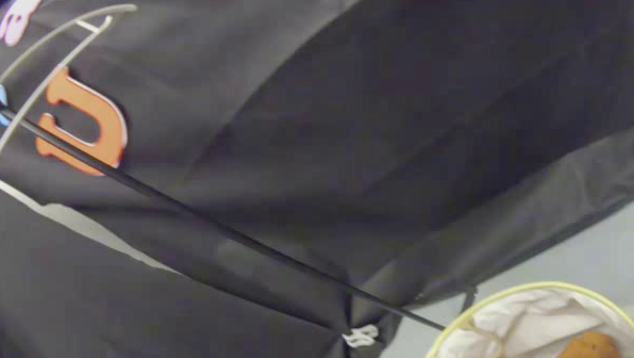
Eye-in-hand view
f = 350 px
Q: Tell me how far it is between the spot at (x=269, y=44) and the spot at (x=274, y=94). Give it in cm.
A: 10.7 centimetres
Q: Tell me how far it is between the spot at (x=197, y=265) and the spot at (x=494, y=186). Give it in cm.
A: 76.6 centimetres
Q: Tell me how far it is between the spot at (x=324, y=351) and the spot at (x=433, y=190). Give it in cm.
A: 63.3 centimetres
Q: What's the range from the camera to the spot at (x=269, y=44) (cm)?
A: 53.4 centimetres
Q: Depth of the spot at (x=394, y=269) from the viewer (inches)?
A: 36.5 inches
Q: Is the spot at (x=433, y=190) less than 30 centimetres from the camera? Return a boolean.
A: false
